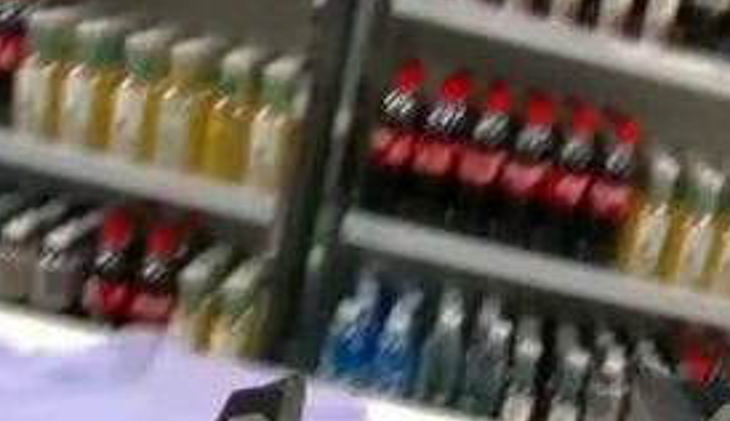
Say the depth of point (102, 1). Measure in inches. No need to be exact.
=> ~67 in
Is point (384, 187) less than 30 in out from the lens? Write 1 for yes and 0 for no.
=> 0
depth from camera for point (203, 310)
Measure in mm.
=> ~1474 mm
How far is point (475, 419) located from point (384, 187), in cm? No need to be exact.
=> ~41 cm
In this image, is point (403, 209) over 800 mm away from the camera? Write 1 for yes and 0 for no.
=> 1
